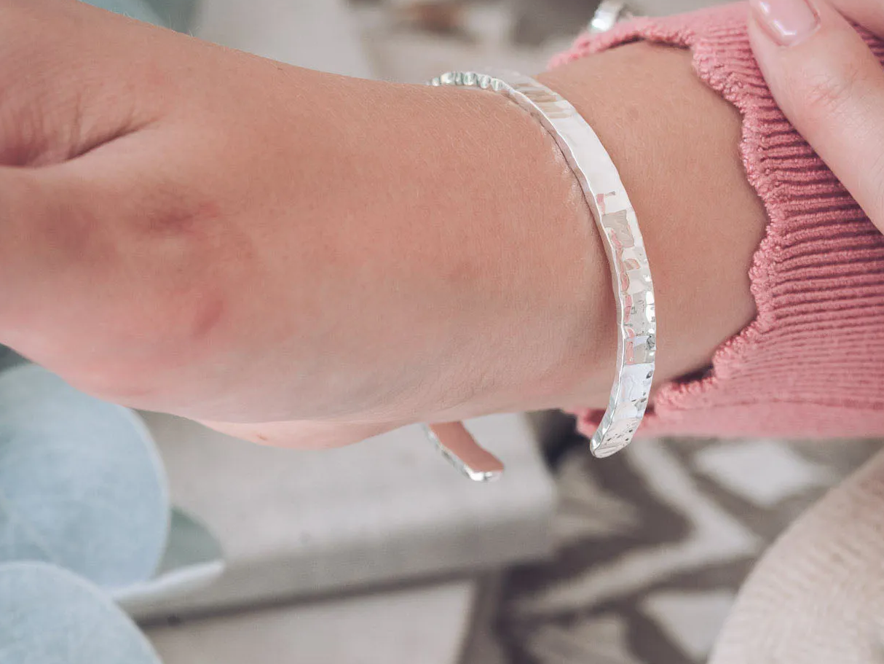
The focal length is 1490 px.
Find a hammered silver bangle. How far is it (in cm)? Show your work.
Location: (613, 241)
Endpoints: (536, 80), (634, 432)
Size in the image = √((634 − 536)² + (432 − 80)²) = 365 px
Actual size ≈ 5.4 cm
Distance = focal length × actual size ÷ size in the image = 1490 × 5.4 ÷ 365 = 22.0 cm
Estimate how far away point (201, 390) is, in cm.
18.9
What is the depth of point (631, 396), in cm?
22.4
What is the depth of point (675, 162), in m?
0.232
